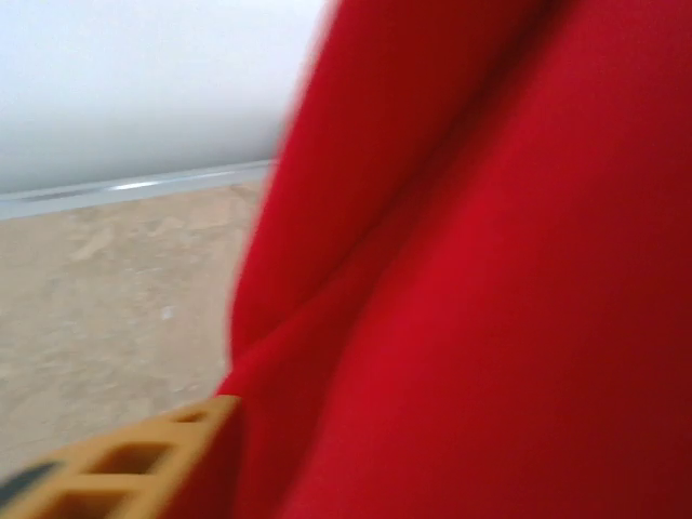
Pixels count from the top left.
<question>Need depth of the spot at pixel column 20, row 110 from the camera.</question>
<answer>426 mm</answer>
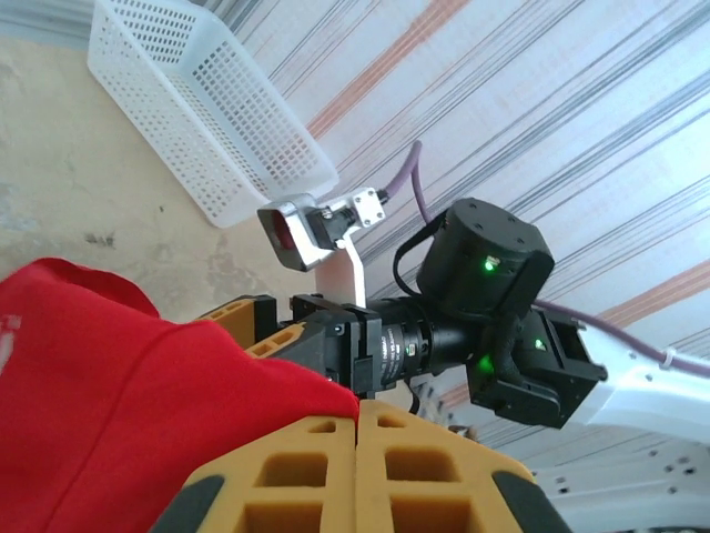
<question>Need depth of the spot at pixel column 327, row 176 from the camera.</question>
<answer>708 mm</answer>
